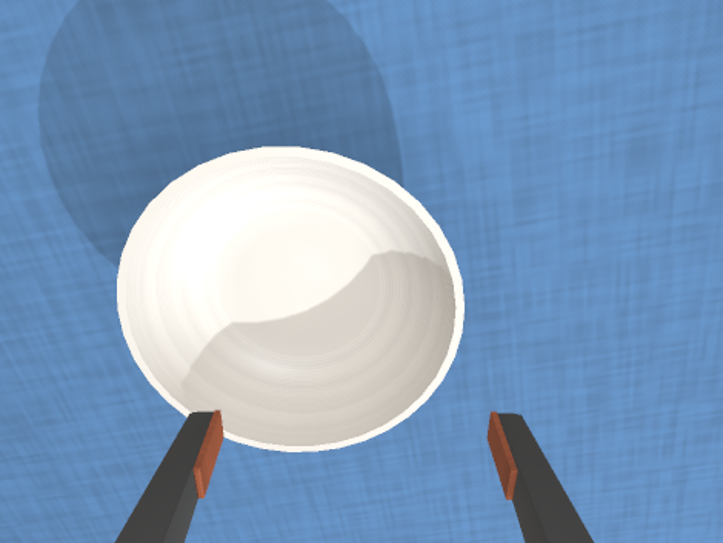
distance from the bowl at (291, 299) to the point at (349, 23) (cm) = 10.0
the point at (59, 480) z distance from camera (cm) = 26.0
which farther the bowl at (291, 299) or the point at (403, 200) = bowl at (291, 299)
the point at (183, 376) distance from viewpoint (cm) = 21.0
